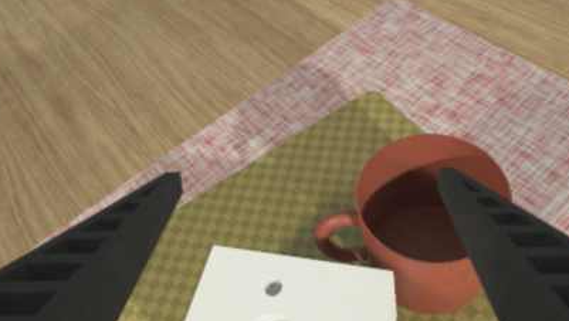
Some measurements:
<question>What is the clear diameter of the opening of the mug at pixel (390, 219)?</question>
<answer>3.6 inches.</answer>
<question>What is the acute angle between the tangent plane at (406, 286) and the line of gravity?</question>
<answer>2°.</answer>
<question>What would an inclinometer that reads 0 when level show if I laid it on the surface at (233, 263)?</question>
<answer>0°.</answer>
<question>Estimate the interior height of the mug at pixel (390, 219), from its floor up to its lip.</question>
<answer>3.5 inches.</answer>
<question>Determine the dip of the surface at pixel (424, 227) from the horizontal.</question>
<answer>0°.</answer>
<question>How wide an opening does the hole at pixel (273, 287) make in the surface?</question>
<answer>0.4 inches.</answer>
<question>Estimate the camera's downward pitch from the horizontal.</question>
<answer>51°.</answer>
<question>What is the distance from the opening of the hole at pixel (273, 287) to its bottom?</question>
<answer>0.4 inches.</answer>
